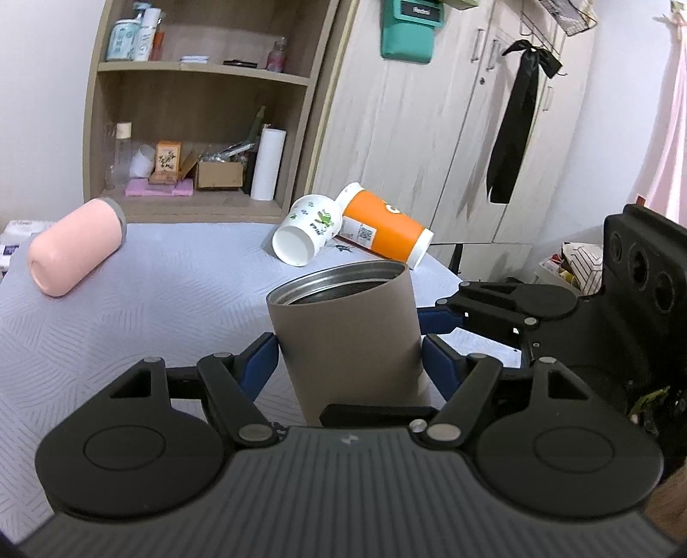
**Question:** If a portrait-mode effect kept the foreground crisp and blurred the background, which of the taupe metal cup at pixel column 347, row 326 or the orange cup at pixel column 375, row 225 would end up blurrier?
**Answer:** the orange cup

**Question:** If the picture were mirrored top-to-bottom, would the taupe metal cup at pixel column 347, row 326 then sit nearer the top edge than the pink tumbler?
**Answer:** yes

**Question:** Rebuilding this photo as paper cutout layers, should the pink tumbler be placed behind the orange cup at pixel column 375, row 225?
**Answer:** no

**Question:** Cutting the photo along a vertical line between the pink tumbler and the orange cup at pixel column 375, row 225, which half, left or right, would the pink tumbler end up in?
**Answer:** left

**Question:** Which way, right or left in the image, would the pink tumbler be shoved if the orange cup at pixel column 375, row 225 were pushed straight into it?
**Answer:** left

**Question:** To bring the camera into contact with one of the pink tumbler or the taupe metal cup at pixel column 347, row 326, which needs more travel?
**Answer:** the pink tumbler

